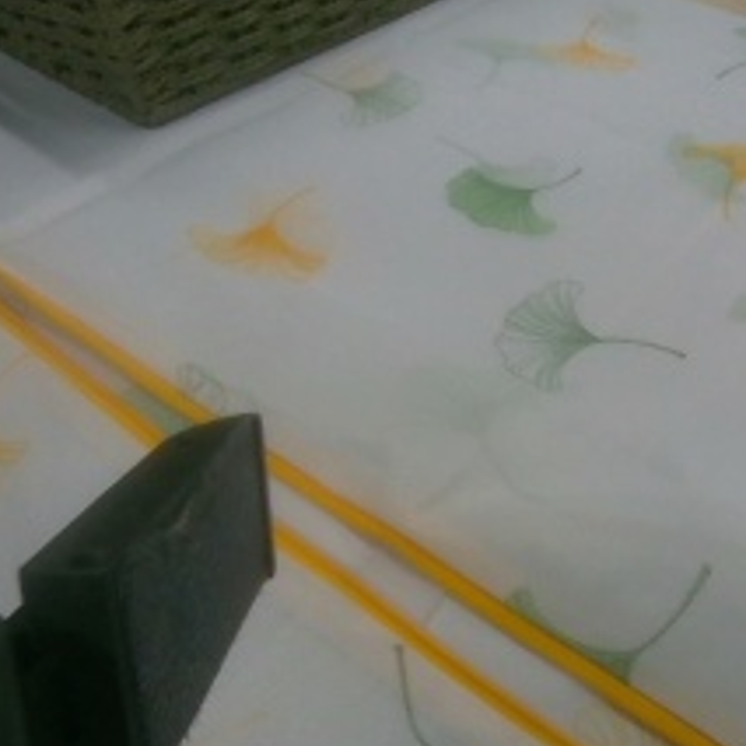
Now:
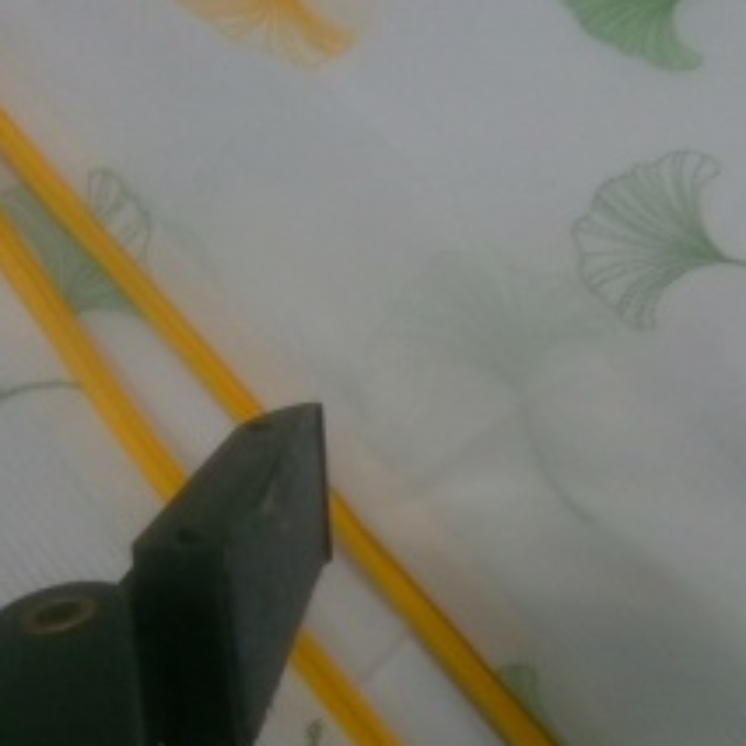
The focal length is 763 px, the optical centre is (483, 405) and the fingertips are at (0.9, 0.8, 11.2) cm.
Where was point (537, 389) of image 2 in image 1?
[493, 436]
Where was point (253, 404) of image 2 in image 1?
[314, 479]
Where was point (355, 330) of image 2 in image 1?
[369, 424]
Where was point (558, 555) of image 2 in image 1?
[528, 526]
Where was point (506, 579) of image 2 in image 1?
[497, 547]
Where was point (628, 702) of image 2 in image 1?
[590, 598]
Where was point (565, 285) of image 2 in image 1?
[497, 375]
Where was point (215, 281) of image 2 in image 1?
[272, 415]
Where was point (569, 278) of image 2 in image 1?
[498, 370]
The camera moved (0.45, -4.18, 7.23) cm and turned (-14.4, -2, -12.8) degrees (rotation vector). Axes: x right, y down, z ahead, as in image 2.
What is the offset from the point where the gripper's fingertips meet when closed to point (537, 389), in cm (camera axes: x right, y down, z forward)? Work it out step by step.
Same point in image 1: (493, 436)
Lens distortion: small
Corrected for the turn = (493, 436) rotated by (14.4, 2, 12.8) degrees = (535, 248)
Shift in y = 248 - 389 = -141 px
Pixels from centre = 248 - 405 = -157 px
Depth = (focal length * move down - pixels from centre * move ahead) / shift = (763 * (-4.18) - (-157) * 7.23) / (-141) = (-3189.34 - (-1135.11)) / (-141) = -2054.23 / (-141) = 14.6 cm
Right of the camera = (x - centre x) * depth / focal length = (537 - 483) * 14.6 / 763 = 1.0 cm
Down from the camera = (y - centre y) * depth / focal length = (389 - 405) * 14.6 / 763 = -0.3 cm
Offset = (right, down, depth) - fingertips = (1.0, -0.3, 14.6) - (0.9, 0.8, 11.2) = (0.1, -1.1, 3.4) cm
Between the fingers? no
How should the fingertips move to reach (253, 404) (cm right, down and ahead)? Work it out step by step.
Same point in image 1: (314, 479)
Lens distortion: small
Corrected for the turn = (314, 479) rotated by (14.4, 2, 12.8) degrees = (349, 251)
Shift in y = 251 - 404 = -153 px
Pixels from centre = 251 - 405 = -154 px
Depth = (focal length * move down - pixels from centre * move ahead) / shift = (763 * (-4.18) - (-154) * 7.23) / (-153) = (-3189.34 - (-1113.42)) / (-153) = -2075.92 / (-153) = 13.6 cm
Right of the camera = (x - centre x) * depth / focal length = (253 - 483) * 13.6 / 763 = -4.1 cm
Down from the camera = (y - centre y) * depth / focal length = (404 - 405) * 13.6 / 763 = 0.0 cm
Offset = (right, down, depth) - fingertips = (-4.1, 0.0, 13.6) - (0.9, 0.8, 11.2) = (-5.0, -0.8, 2.4) cm
Between the fingers? no
